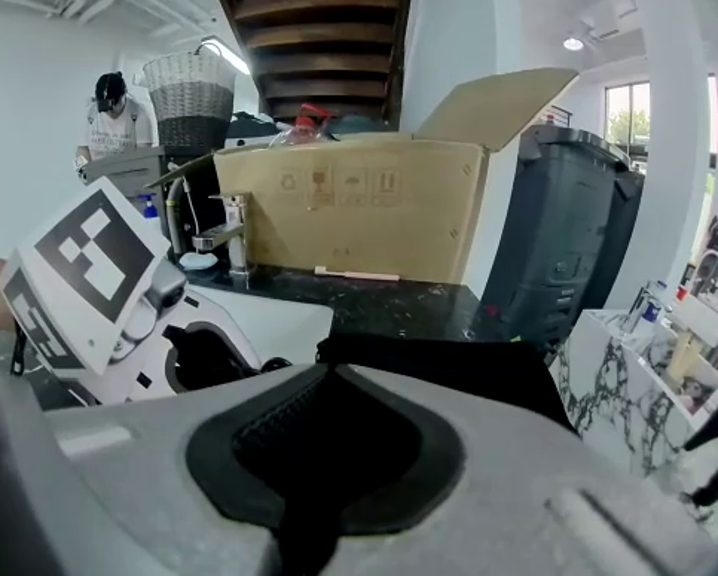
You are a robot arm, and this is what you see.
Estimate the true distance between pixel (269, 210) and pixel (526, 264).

88.0 centimetres

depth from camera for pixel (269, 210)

40.5 centimetres

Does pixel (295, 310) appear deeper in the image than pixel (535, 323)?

No

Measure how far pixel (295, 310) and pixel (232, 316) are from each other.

13.9 centimetres

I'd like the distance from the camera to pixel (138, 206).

52.0 centimetres

